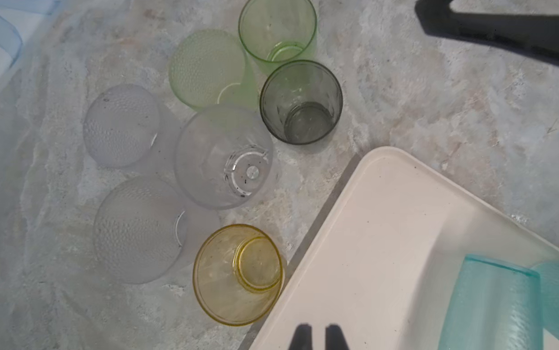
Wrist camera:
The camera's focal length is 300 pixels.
Need to know how much deeper the spot at pixel 70,161 is than the spot at pixel 452,59. Use millimetres. Answer in a sentence.
Answer:
From the camera, the spot at pixel 70,161 is more distant than the spot at pixel 452,59 by 78 millimetres.
Need to know how much deeper the spot at pixel 532,7 is than the spot at pixel 476,273. Use millimetres. Answer in a sentence.
Answer:
From the camera, the spot at pixel 532,7 is more distant than the spot at pixel 476,273 by 58 millimetres.
Need to know how much deeper the spot at pixel 54,61 is than the spot at pixel 312,308. Use millimetres. Answer in a sentence.
Answer:
From the camera, the spot at pixel 54,61 is more distant than the spot at pixel 312,308 by 113 millimetres.
What distance is the spot at pixel 16,75 from the camera at? Use millimetres. Answer in a sentence.
Answer:
In this image, the depth of the spot at pixel 16,75 is roughly 430 millimetres.
Distance of the spot at pixel 532,7 relative to the spot at pixel 16,75? Use millimetres. Answer in a sentence.
Answer:
The distance of the spot at pixel 16,75 from the spot at pixel 532,7 is about 631 millimetres.
